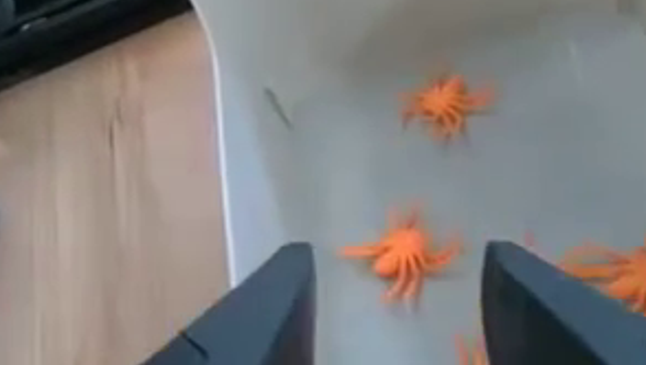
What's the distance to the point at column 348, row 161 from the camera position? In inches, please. 9.3 inches
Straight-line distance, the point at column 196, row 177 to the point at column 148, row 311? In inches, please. 2.0 inches
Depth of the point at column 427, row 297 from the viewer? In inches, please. 7.8 inches
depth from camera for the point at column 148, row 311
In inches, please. 9.1 inches
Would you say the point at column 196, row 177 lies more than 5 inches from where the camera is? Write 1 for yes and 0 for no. 1
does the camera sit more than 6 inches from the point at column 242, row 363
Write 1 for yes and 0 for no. 0
